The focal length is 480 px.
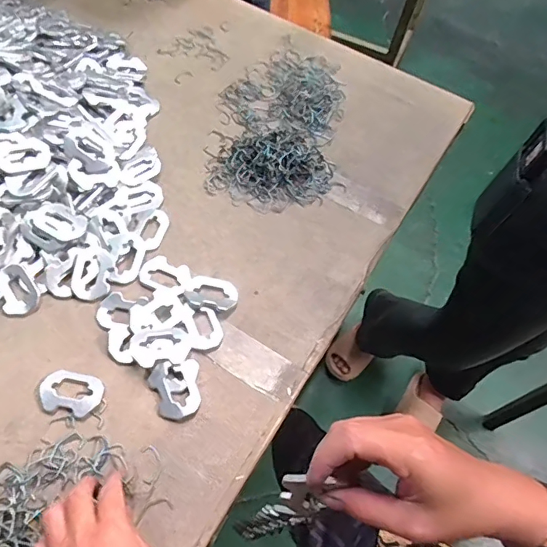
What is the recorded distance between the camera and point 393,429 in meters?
0.293

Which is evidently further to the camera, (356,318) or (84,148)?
(356,318)

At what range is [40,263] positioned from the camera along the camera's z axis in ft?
1.730

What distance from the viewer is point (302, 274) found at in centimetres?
57.1

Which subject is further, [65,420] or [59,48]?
[59,48]

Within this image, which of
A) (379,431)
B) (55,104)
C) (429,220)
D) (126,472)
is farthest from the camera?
(429,220)

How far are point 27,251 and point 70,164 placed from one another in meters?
0.113

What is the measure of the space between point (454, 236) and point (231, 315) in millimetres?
1493

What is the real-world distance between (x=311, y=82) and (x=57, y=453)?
0.625 meters

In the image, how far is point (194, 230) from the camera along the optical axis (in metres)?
0.584

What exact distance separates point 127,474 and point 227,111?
51.1 centimetres

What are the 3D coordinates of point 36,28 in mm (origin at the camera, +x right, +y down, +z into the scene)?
(-351, -364, 677)

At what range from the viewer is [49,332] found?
490 millimetres

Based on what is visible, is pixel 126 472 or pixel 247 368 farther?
pixel 247 368

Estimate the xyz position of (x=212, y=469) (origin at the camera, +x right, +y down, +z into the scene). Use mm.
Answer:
(-58, 182, 444)

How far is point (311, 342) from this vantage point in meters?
0.528

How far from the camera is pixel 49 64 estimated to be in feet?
2.127

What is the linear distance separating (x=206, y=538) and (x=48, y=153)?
44.7 centimetres

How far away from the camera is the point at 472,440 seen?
137.8cm

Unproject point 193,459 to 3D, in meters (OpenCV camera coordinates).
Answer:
(-0.076, 0.173, 0.446)

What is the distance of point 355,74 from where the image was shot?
0.784m

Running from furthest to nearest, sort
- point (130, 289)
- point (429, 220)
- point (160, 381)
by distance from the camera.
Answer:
point (429, 220)
point (130, 289)
point (160, 381)

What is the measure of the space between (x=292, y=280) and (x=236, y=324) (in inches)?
3.50
